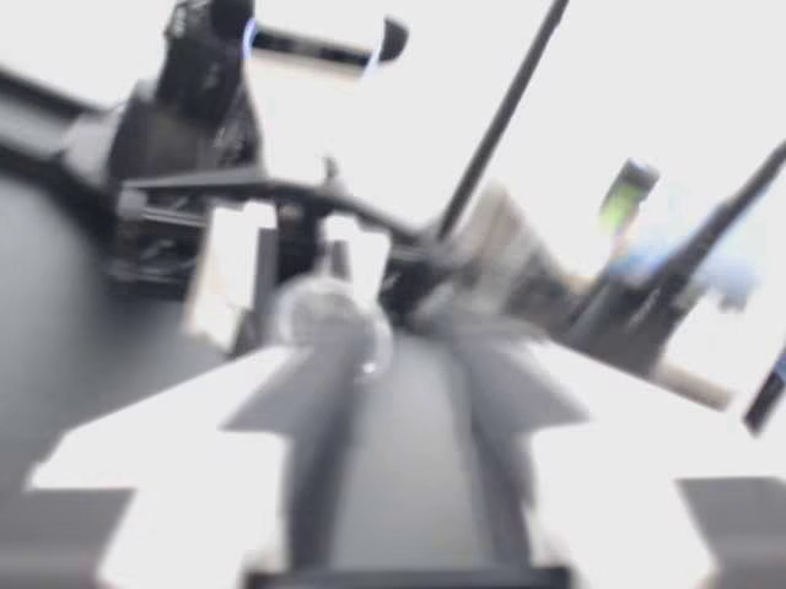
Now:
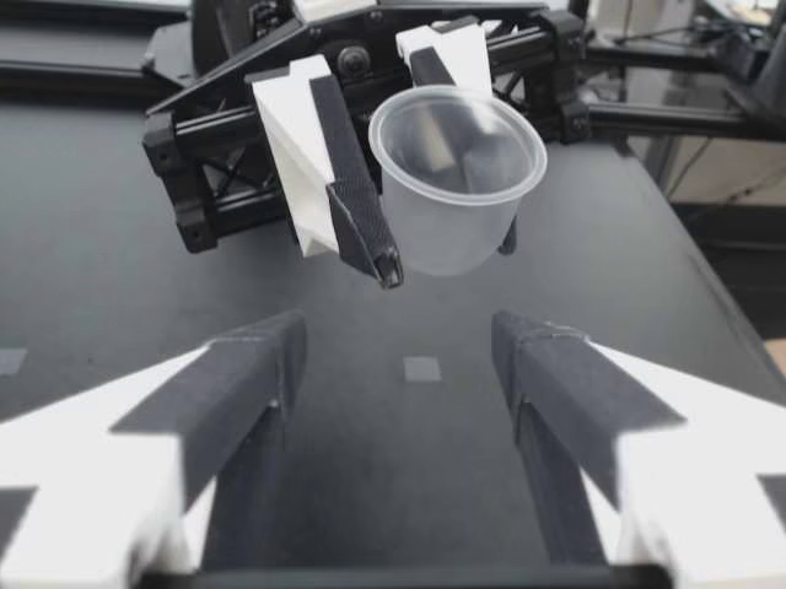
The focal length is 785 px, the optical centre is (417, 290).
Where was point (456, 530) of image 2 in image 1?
out of view
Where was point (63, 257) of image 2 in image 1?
out of view
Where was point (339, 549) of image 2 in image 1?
out of view
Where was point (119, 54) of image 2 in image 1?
[33, 131]
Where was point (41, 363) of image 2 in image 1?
out of view
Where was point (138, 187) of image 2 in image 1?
[21, 258]
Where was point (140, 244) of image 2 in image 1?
[11, 312]
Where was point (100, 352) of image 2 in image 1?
out of view
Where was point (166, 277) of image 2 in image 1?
[30, 350]
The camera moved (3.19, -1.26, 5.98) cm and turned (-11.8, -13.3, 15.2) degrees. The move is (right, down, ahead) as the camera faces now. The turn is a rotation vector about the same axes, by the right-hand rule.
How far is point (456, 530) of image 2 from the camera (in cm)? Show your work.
Same point in image 1: out of view, so can't triangulate
Depth ~ 34.2 cm
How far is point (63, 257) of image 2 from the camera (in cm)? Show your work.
Same point in image 1: out of view, so can't triangulate
Depth ~ 46.8 cm
